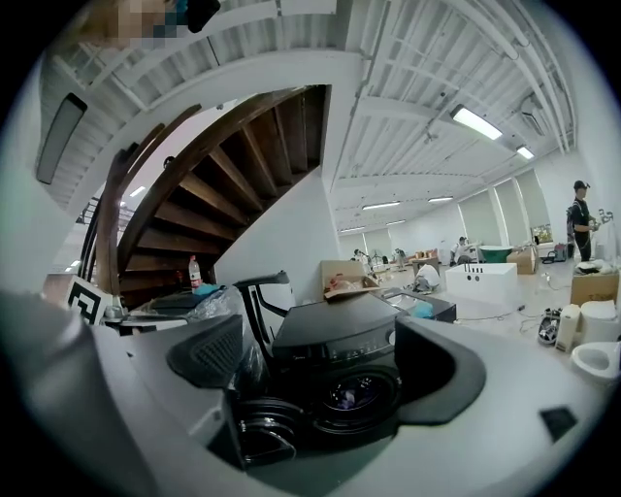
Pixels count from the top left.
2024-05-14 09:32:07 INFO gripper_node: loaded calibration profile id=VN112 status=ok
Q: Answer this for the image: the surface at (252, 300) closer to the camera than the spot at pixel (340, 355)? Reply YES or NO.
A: NO
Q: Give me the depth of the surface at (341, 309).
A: approximately 0.81 metres
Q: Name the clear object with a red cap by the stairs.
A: A plastic bottle.
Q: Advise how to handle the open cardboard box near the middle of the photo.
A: Support its base with care.
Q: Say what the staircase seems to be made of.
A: The staircase seems to be made of dark brown wood.
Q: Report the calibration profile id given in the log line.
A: The calibration profile id is VN112.
